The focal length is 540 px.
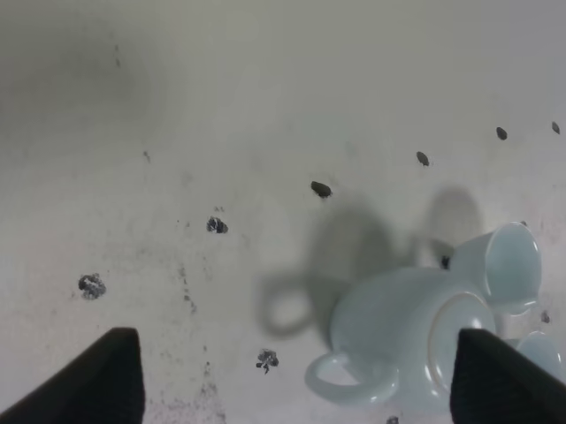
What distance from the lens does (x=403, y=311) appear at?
0.848 feet

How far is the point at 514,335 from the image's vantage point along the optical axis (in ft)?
1.289

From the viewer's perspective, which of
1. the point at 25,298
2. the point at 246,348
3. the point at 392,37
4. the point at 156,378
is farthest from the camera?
the point at 392,37

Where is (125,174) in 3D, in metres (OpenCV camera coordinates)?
(-0.072, -0.017, 0.247)

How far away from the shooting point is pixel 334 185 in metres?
0.316

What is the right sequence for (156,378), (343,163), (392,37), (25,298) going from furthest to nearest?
(392,37), (343,163), (156,378), (25,298)

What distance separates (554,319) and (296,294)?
0.244 meters

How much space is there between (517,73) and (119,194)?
0.329m

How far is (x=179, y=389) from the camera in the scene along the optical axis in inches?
10.08

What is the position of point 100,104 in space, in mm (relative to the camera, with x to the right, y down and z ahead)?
(-82, -48, 243)

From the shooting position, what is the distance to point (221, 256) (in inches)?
10.71

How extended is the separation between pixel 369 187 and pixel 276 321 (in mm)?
102

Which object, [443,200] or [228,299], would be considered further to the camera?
[443,200]

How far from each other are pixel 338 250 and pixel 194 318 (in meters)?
0.096

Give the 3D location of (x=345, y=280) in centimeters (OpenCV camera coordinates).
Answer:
(3.7, 4.1, 31.4)

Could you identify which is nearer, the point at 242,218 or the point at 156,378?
the point at 156,378

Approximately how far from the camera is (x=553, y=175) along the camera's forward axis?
0.439m

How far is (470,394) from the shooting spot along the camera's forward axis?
106 millimetres

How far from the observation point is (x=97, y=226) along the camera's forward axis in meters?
0.239

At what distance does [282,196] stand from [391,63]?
126mm

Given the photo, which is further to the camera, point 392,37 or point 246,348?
point 392,37

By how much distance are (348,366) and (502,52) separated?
0.907 ft

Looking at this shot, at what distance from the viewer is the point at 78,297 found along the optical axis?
23.3cm
